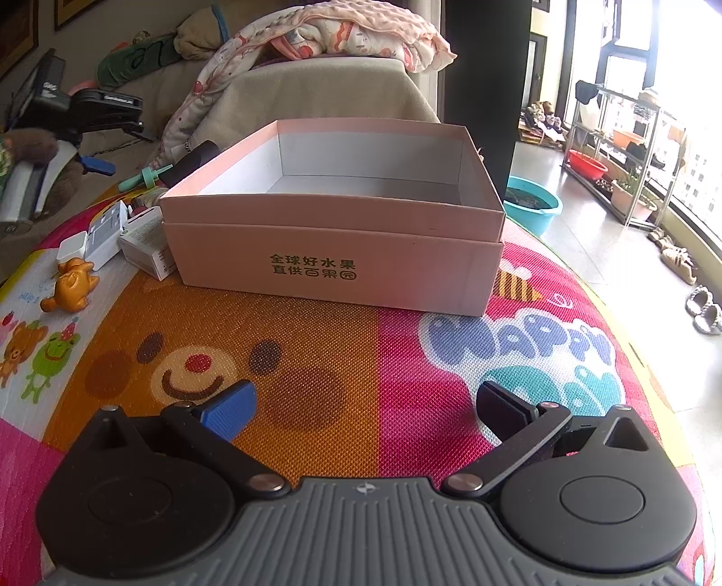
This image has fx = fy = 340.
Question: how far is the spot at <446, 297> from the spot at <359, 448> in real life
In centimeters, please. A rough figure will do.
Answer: 9

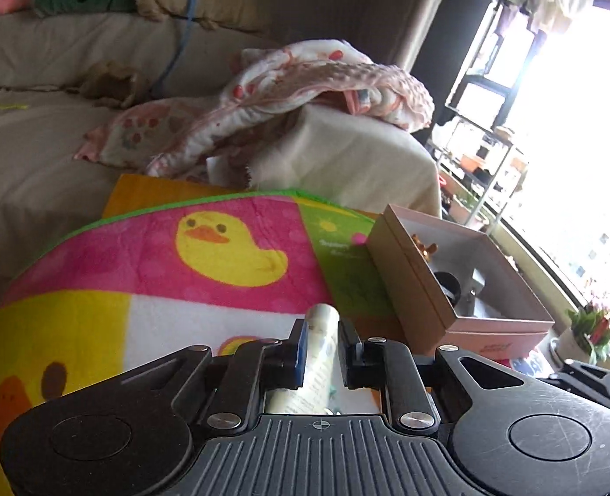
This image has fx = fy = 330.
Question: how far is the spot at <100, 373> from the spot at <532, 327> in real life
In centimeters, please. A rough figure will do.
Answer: 41

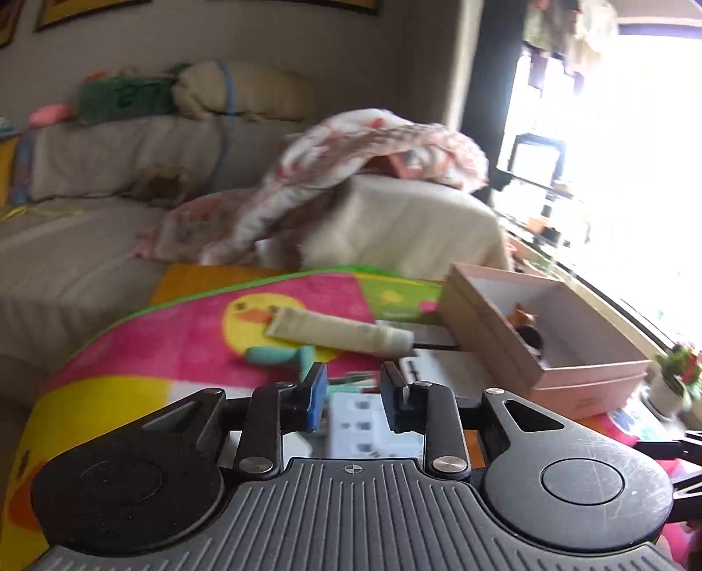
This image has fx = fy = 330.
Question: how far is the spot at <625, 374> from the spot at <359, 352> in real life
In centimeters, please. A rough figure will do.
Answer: 27

